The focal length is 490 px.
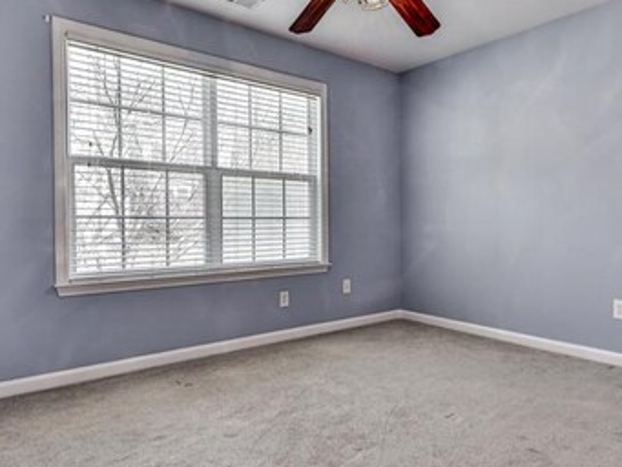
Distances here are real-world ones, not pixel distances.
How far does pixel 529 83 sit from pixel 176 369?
3278 millimetres

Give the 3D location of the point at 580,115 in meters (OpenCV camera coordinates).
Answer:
(1.91, -0.83, 3.27)

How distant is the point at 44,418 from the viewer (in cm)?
254

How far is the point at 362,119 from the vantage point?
443 centimetres

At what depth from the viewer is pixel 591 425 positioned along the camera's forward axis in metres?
2.23

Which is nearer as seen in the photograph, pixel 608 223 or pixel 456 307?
pixel 608 223

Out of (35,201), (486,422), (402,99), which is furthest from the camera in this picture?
(402,99)

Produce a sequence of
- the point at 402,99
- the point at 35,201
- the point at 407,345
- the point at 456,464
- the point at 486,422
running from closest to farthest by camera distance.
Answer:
the point at 456,464, the point at 486,422, the point at 35,201, the point at 407,345, the point at 402,99

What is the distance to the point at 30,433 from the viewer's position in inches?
93.4

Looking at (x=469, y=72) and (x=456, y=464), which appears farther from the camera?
(x=469, y=72)

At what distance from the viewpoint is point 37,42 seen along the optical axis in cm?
291

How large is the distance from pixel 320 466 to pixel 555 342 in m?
2.30

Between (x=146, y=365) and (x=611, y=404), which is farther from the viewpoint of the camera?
(x=146, y=365)

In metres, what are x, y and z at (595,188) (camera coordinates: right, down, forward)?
(1.97, -0.31, 3.21)

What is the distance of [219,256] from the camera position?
3.65m

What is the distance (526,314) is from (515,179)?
105cm

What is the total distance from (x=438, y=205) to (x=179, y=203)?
2256mm

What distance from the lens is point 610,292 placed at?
3.15 meters

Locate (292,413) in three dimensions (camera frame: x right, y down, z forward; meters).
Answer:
(-0.08, 0.90, 2.52)

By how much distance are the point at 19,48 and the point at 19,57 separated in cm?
5

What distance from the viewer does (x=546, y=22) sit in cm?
343

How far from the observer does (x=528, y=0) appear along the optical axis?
310 cm

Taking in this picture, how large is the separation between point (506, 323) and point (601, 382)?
104cm
